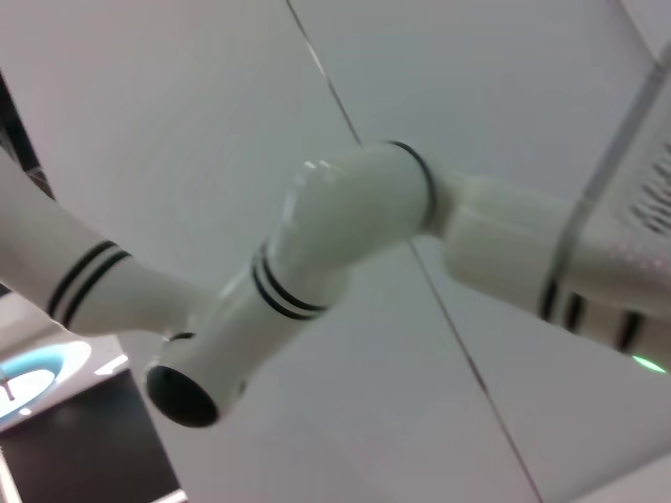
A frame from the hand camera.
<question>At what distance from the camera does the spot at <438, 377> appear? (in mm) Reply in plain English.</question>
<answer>From the lens, the spot at <438, 377> is about 769 mm away.</answer>
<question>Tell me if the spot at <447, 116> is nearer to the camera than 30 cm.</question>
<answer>No.</answer>
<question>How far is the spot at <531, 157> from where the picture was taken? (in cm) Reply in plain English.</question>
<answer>Relative to the camera, the spot at <531, 157> sits at a depth of 78.1 cm.</answer>
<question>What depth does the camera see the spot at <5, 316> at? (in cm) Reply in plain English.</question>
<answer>Along the camera's viewing axis, the spot at <5, 316> is 323.2 cm out.</answer>
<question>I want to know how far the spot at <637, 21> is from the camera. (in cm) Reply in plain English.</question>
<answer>The depth of the spot at <637, 21> is 78.2 cm.</answer>
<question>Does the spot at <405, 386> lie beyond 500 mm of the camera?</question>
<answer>Yes.</answer>
